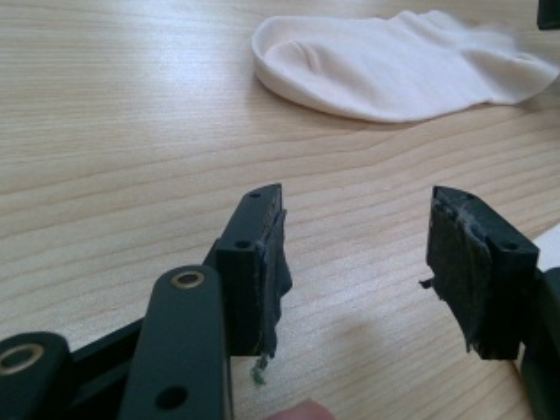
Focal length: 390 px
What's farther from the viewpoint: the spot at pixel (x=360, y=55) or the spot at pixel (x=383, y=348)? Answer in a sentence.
In terms of distance to the camera, between the spot at pixel (x=360, y=55) and the spot at pixel (x=383, y=348) the larger belongs to the spot at pixel (x=360, y=55).
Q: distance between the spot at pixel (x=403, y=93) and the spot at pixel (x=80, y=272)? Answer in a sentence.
The distance of the spot at pixel (x=403, y=93) from the spot at pixel (x=80, y=272) is about 6 in.
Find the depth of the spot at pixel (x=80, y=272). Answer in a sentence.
The z-distance from the camera to the spot at pixel (x=80, y=272) is 4 in.
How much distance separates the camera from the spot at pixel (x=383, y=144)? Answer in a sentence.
The spot at pixel (x=383, y=144) is at a depth of 7 in.
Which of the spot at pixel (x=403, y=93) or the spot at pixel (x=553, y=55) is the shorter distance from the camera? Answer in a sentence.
Checking the spot at pixel (x=403, y=93) against the spot at pixel (x=553, y=55), the one with less depth is the spot at pixel (x=403, y=93).
